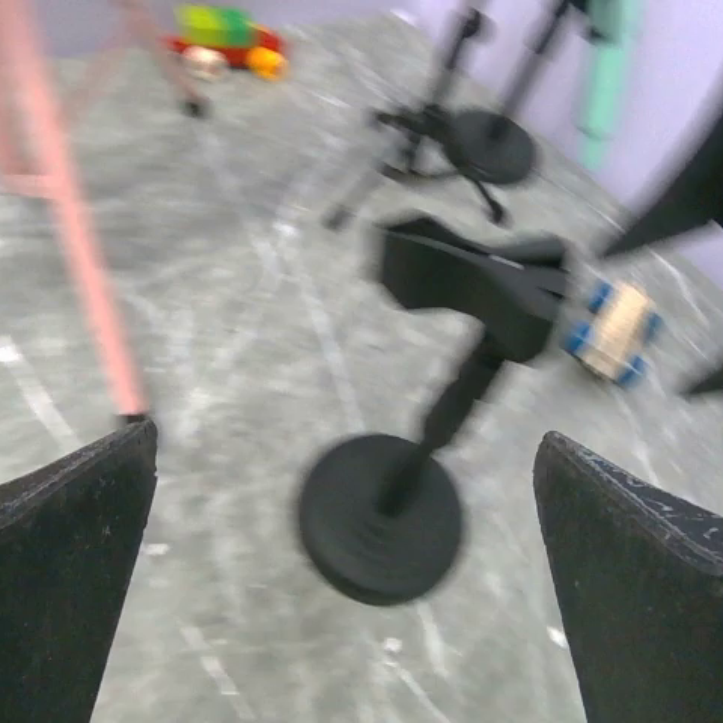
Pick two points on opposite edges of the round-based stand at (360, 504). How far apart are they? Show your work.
True size ≈ 10.2 cm
Endpoints: (314, 468), (446, 572)
Size in pixels = √((446 - 314)² + (572 - 468)²) = 168 px
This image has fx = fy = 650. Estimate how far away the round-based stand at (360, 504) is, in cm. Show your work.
Depth = focal length × true size / size in pixels = 650 × 10.2 / 168 = 39.5 cm
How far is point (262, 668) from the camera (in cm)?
34.1
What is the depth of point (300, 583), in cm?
37.2
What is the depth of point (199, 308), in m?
0.47
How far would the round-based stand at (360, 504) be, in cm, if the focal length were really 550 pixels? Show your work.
Depth = focal length × true size / size in pixels = 550 × 10.2 / 168 = 33.4 cm
